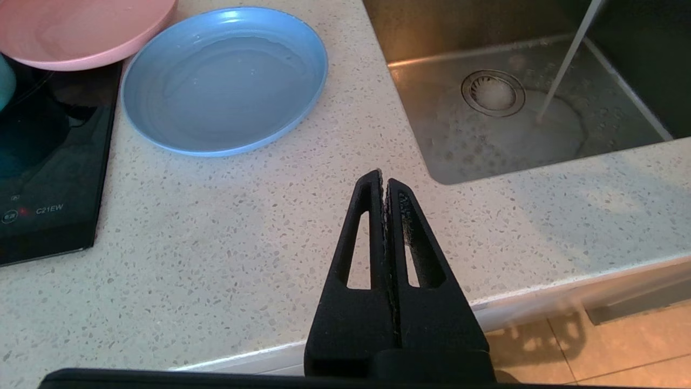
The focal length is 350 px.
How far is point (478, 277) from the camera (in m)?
0.266
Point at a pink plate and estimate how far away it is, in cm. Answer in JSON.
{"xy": [63, 35], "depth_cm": 40.4}
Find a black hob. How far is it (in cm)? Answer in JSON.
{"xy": [56, 115], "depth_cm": 35.5}
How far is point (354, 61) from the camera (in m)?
0.385
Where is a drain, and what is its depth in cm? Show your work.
Pixel: (493, 91)
Edge pixels: (461, 85), (524, 100)
Span in the image = sqrt((524 - 461)^2 + (100 - 85)^2) = 65 px
Real span: about 11.0 cm
Depth = focal length * real span / span in the image = 350 * 11.0 / 65 = 59.2 cm
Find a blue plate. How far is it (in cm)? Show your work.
Pixel: (224, 81)
Edge pixels: (124, 109), (326, 55)
Span in the image = sqrt((326 - 124)^2 + (109 - 55)^2) = 209 px
Real span: about 20.6 cm
Depth = focal length * real span / span in the image = 350 * 20.6 / 209 = 34.5 cm
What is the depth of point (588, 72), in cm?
61.9
